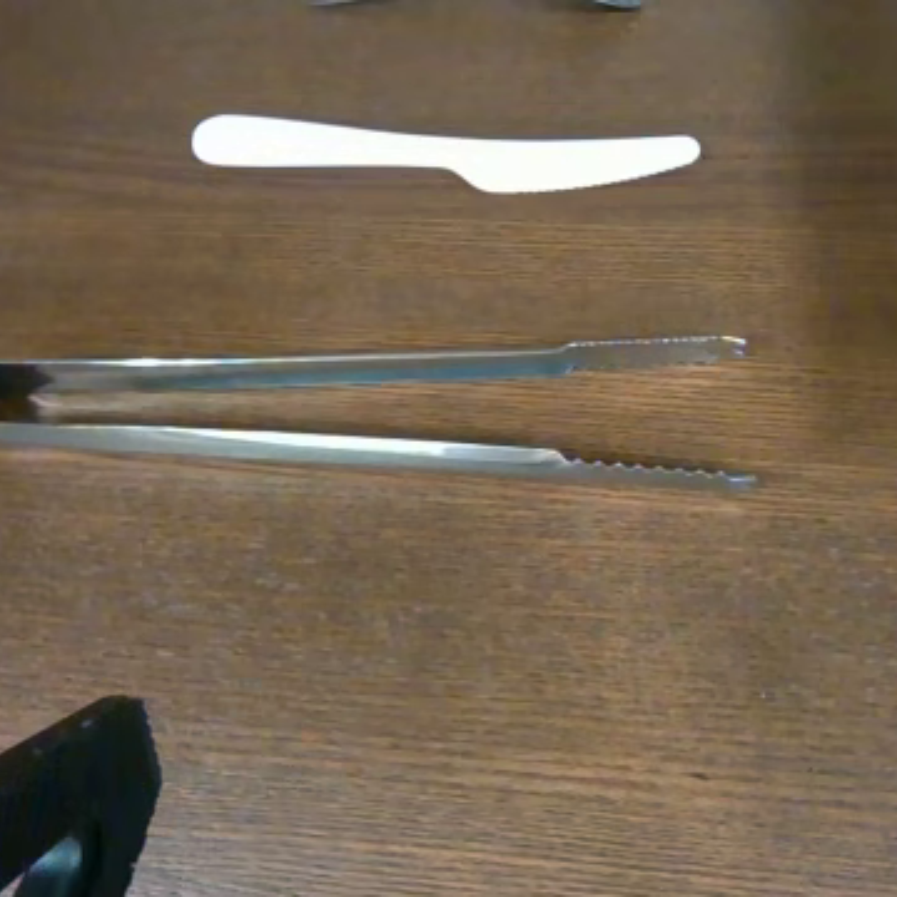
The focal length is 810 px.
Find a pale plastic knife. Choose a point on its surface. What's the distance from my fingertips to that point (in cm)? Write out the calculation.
Where the fingertips would meet: pixel (536, 737), depth ≈ 9.5 cm
Pale plastic knife: pixel (237, 140), depth ≈ 28.6 cm
Ahead = object depth − fingertip depth = 28.6 − 9.5 = 19.1 cm
Right of the fingertips ≈ -10.8 cm
Down from the fingertips ≈ -14.4 cm
Straight-line distance = √(ahead² + right² + down²) = √(19.1² + (-10.8)² + (-14.4)²) = 26.2 cm
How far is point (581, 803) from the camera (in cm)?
17.9
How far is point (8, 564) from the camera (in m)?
0.221
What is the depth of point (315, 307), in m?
0.249
